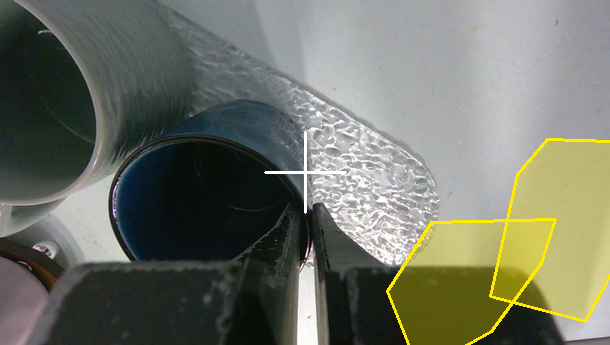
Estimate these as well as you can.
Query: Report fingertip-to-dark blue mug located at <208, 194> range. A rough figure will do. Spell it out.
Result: Nine centimetres.
